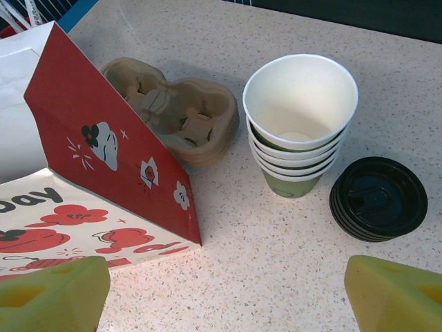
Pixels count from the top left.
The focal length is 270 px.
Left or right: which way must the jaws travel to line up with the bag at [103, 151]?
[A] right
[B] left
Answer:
[B]
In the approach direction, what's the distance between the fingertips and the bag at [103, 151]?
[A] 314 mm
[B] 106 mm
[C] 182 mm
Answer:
[B]
